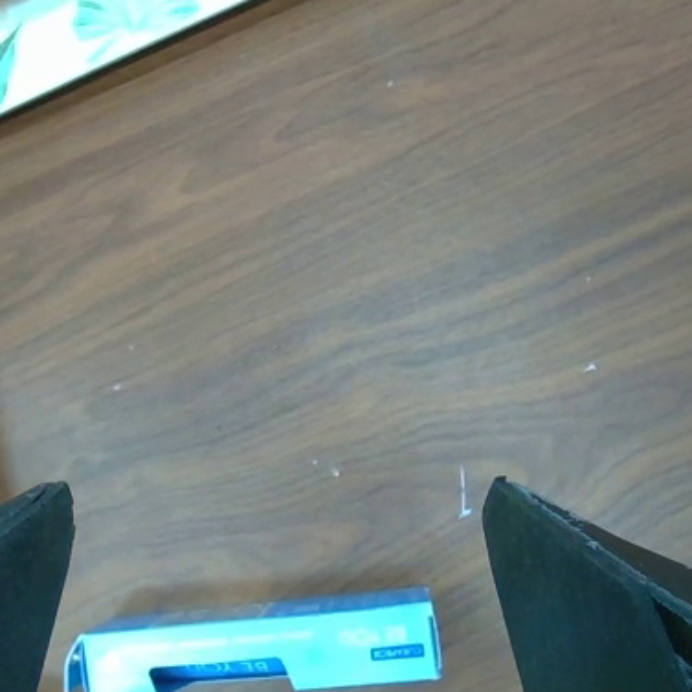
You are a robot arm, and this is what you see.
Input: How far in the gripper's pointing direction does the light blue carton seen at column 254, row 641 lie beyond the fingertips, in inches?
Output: 1.7 in
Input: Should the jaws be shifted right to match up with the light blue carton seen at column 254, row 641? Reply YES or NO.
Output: NO
